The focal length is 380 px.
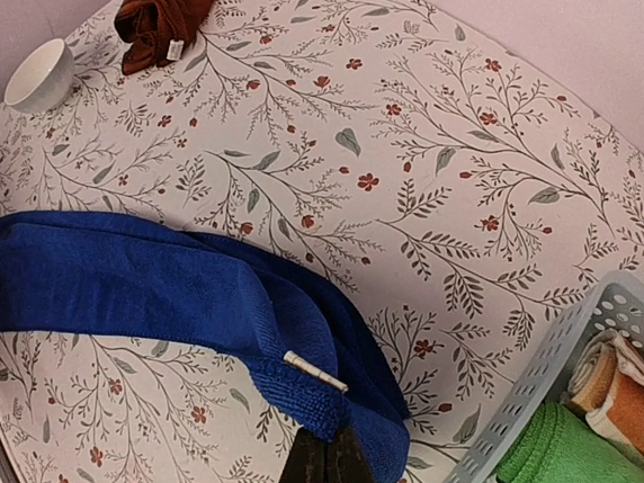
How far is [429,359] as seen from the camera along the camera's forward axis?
0.862ft

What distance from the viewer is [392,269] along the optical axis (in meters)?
0.290

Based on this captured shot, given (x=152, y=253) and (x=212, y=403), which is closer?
(x=212, y=403)

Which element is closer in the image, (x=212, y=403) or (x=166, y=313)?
(x=212, y=403)

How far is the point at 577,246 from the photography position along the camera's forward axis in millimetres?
270

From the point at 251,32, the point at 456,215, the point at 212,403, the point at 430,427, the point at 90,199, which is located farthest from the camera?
the point at 251,32

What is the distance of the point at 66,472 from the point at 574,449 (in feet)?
1.383

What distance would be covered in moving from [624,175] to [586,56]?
0.388ft

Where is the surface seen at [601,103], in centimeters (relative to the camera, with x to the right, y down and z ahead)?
(28.0, -13.9, 29.7)

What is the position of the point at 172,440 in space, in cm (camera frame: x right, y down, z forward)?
(-12.2, 16.3, 26.9)

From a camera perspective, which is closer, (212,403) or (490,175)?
(212,403)

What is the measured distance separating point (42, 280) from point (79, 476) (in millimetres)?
203

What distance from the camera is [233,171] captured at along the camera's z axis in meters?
0.344

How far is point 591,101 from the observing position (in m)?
0.306

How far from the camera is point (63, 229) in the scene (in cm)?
33.4

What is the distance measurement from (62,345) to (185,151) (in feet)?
0.768

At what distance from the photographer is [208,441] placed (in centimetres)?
26.5

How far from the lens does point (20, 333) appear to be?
0.326 meters

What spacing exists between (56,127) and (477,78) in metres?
0.527

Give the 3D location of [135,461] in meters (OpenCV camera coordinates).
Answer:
(-0.160, 0.188, 0.266)

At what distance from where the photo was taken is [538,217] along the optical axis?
11.18 inches

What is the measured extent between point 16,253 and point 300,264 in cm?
33.1

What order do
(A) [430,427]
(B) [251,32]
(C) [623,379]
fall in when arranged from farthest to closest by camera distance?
(B) [251,32] → (A) [430,427] → (C) [623,379]
